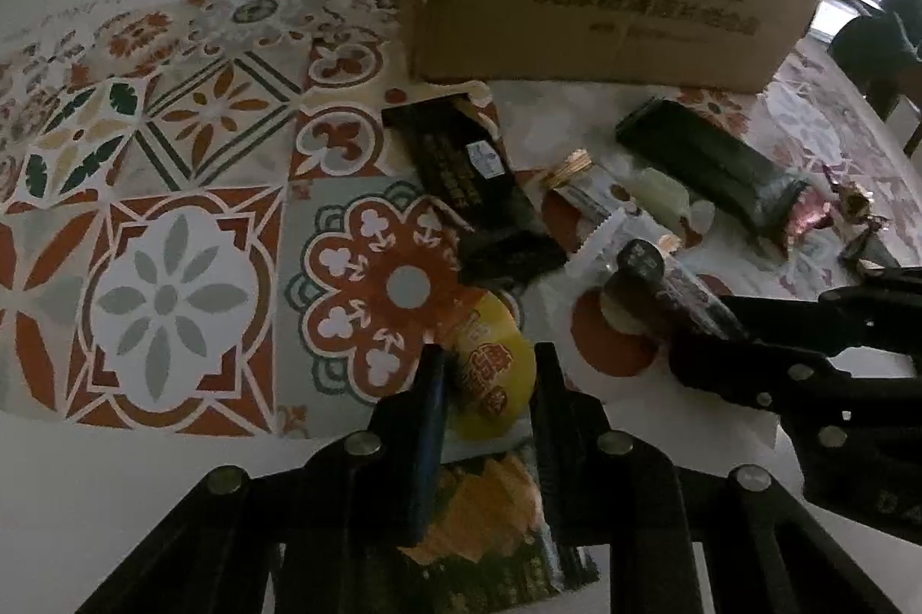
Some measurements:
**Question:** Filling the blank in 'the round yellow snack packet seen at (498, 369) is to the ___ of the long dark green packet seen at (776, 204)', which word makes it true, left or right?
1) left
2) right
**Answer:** 1) left

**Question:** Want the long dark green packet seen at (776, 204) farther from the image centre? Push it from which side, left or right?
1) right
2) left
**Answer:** 2) left

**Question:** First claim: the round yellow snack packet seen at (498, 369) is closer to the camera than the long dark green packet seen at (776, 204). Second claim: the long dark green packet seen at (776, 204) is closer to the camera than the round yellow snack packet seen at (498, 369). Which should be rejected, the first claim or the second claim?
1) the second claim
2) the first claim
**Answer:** 1) the second claim

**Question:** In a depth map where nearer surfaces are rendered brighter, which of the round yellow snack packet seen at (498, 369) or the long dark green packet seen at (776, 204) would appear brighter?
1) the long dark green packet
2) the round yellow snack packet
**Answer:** 2) the round yellow snack packet

